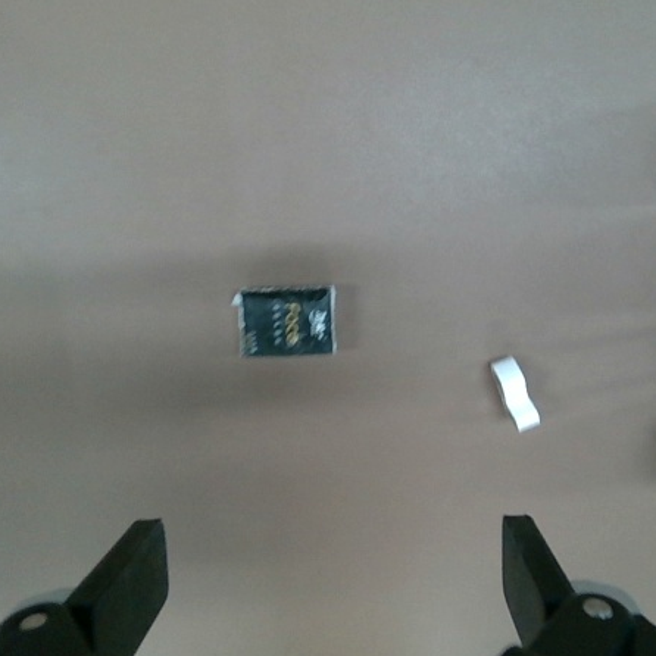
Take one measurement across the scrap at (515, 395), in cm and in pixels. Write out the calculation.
True size: about 6.4 cm
Edge pixels: (501, 357), (528, 430)
Size in pixels = sqrt((528 - 501)^2 + (430 - 357)^2) = 78 px
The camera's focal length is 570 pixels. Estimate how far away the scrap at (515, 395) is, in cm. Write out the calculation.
Depth = focal length * true size / size in pixels = 570 * 6.4 / 78 = 46.8 cm
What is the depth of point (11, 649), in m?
0.096
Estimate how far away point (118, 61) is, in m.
0.424
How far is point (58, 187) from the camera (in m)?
0.445
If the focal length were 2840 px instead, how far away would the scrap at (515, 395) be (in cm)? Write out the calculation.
Depth = focal length * true size / size in pixels = 2840 * 6.4 / 78 = 233.0 cm
